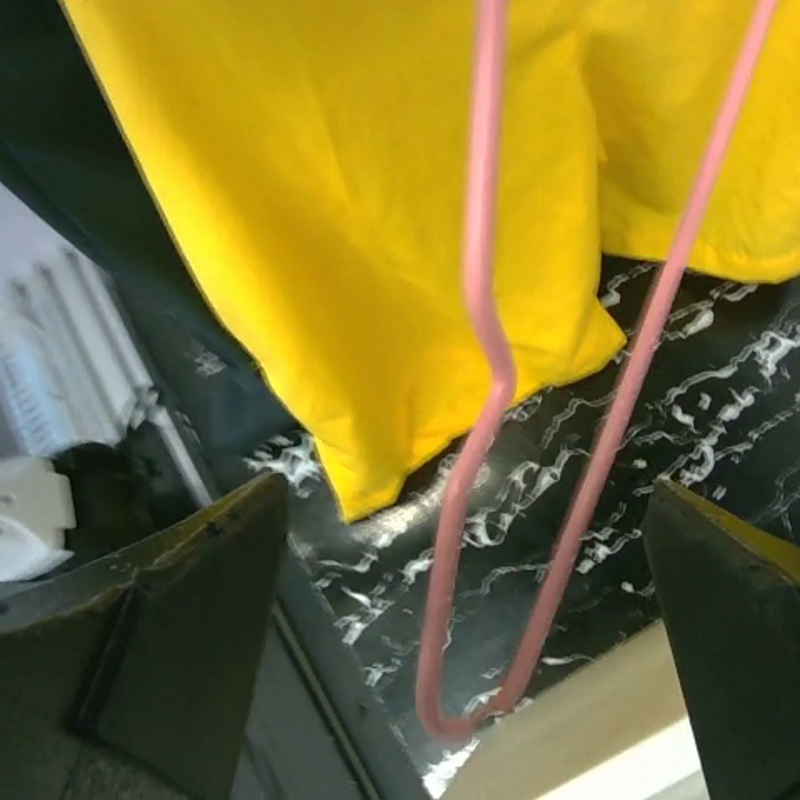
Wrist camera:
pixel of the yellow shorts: [364, 217]
